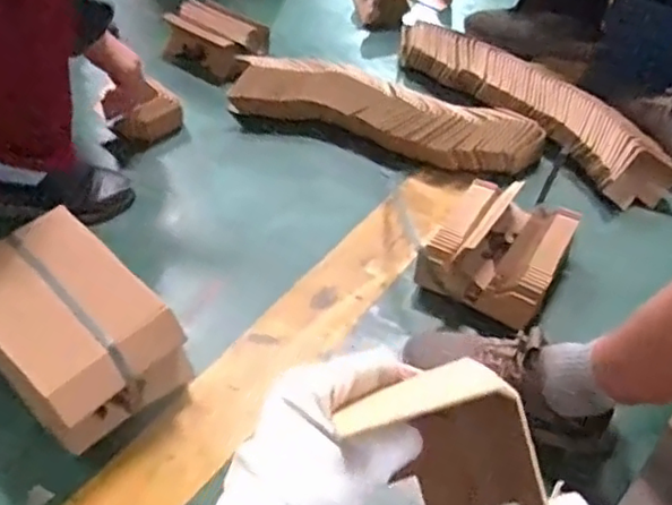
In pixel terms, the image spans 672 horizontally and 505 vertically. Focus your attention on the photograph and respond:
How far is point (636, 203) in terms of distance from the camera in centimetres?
117.2

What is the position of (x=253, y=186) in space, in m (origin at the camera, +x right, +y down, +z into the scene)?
(-0.135, -0.109, 1.185)

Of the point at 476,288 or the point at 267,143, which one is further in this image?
the point at 267,143

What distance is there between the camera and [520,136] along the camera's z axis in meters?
1.182

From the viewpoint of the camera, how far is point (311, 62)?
131.1cm

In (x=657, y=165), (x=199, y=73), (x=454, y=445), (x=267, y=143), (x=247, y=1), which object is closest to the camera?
(x=454, y=445)

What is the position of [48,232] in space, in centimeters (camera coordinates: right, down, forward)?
(-34.1, -2.3, 85.3)

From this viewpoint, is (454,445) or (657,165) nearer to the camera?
(454,445)

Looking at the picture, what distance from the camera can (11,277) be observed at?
824 millimetres

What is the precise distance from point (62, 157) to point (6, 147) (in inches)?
2.98

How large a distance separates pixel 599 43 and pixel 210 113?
77.5cm

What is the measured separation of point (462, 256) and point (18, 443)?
0.589 metres

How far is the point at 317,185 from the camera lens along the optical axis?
1188mm

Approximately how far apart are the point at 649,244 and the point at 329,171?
0.538m

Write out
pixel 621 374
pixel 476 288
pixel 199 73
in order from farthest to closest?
pixel 199 73 > pixel 476 288 > pixel 621 374

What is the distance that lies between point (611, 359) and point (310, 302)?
16.63 inches

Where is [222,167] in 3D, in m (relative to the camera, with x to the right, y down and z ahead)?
(-0.191, -0.143, 1.210)

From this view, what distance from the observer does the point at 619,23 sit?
1390 millimetres

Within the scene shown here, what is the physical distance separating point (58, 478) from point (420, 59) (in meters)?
0.955

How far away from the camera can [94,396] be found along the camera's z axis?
76.0 centimetres

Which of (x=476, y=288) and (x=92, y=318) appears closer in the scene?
(x=92, y=318)

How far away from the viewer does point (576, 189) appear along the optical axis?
46.81 inches

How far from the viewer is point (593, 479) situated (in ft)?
2.788
